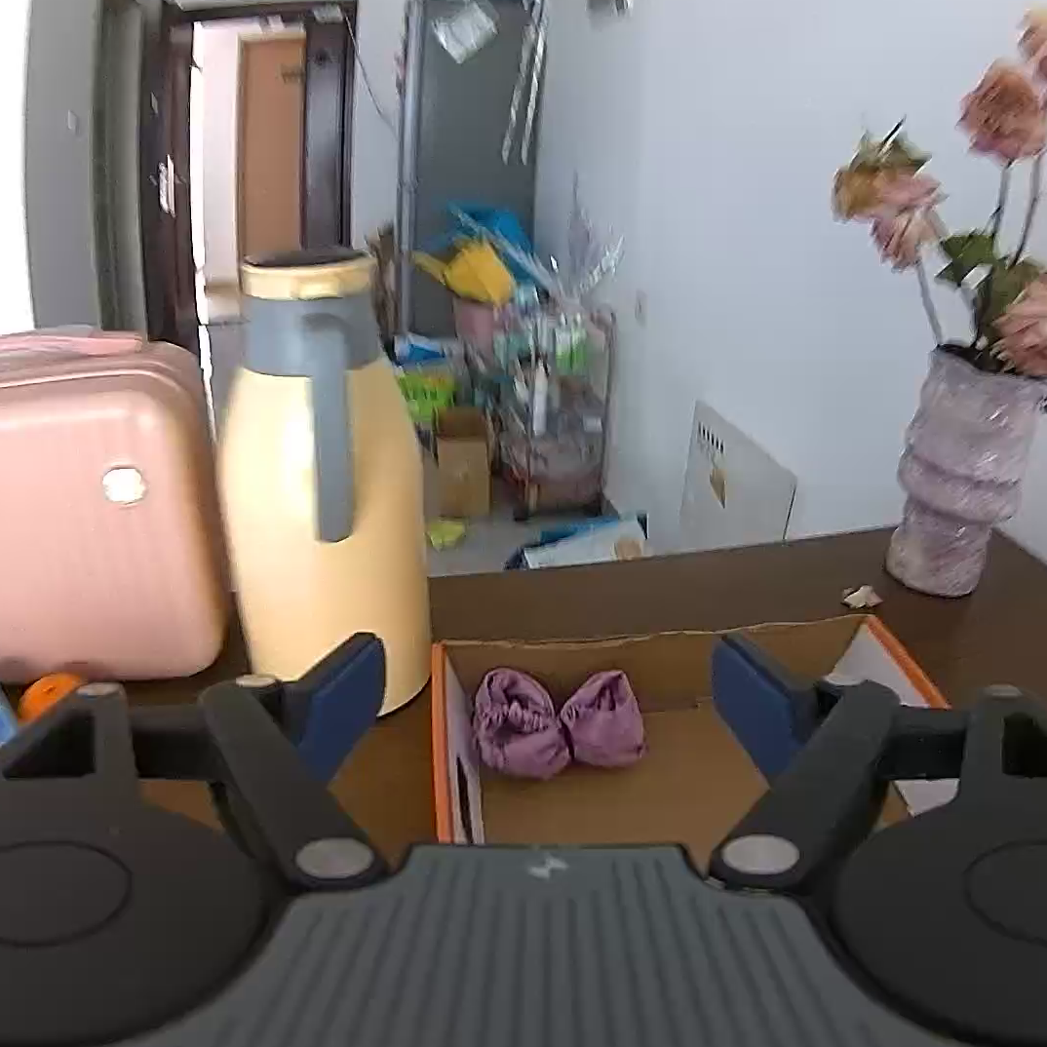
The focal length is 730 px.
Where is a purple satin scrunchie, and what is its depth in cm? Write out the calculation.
Location: (520, 735)
Edges: (473, 723), (642, 726)
Apparent size = √((642 - 473)² + (726 - 723)²) = 169 px
Actual size ≈ 11.0 cm
Depth = focal length × actual size / apparent size = 730 × 11.0 / 169 = 47.5 cm
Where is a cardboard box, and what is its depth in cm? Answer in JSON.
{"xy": [460, 427], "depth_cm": 238.3}
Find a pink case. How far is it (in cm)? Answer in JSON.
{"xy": [32, 506], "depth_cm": 39.4}
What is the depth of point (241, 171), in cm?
419.1
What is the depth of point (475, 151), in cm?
282.9
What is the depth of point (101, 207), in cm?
290.1
